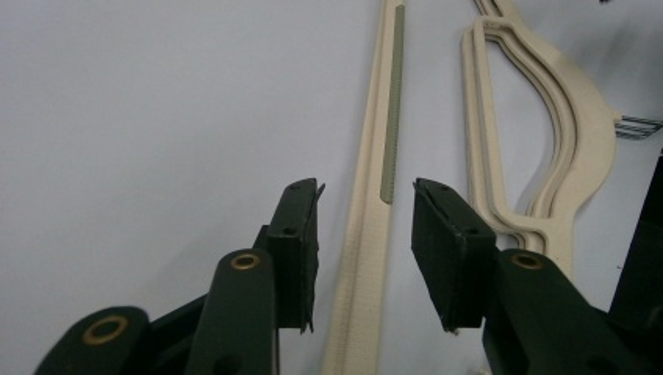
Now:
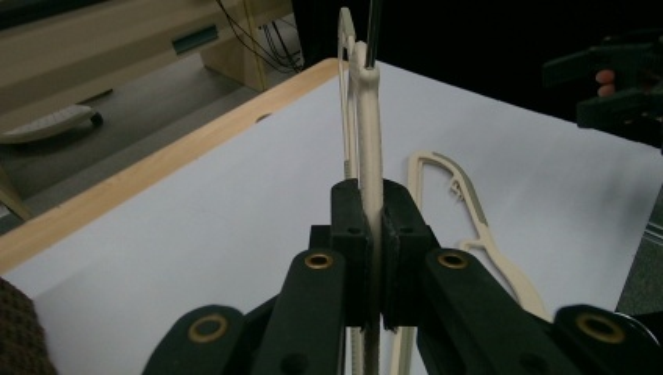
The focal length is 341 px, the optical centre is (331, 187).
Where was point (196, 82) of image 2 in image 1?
out of view
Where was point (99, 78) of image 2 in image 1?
out of view
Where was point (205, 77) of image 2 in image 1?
out of view
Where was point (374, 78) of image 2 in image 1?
moved
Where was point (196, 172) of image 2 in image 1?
out of view
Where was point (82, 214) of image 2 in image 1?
out of view
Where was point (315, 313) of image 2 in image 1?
on the gripper
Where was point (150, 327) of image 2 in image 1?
out of view
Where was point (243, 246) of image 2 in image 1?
[109, 24]
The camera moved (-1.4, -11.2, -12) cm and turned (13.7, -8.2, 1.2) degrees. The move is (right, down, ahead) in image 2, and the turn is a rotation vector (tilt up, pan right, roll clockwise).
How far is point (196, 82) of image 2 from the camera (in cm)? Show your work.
Same point in image 1: out of view, so can't triangulate
Depth by eye ~ 193.4 cm
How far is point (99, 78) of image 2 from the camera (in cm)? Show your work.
Same point in image 1: out of view, so can't triangulate
Depth by eye ~ 125.6 cm
